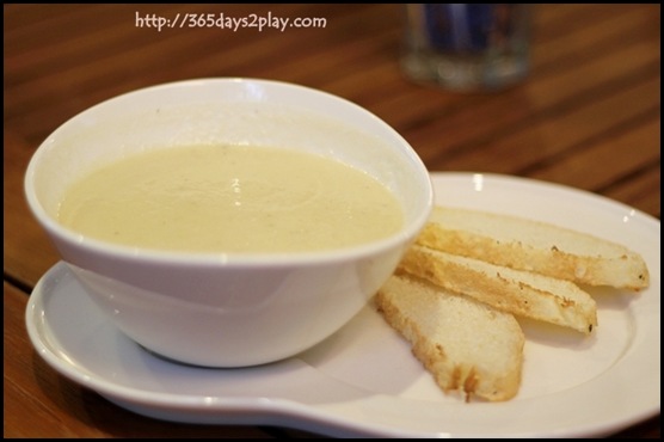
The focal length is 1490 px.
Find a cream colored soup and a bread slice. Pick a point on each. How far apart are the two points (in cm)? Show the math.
Cream colored soup: at (231, 201), depth ≈ 53.3 cm
Bread slice: at (534, 249), depth ≈ 57.2 cm
Difference across the image ≈ 11.5 cm
Depth difference = 57.2 - 53.3 = 3.9 cm
Straight-line distance = sqrt(difference across the image^2 + depth difference^2) = sqrt(11.5^2 + 3.9^2) = 12.1 cm
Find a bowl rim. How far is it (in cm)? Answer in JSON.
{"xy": [228, 256], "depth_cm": 46.7}
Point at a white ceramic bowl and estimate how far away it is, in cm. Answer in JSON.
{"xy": [229, 283], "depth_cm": 47.3}
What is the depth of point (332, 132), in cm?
57.9
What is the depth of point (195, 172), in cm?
55.8
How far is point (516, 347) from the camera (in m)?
0.523
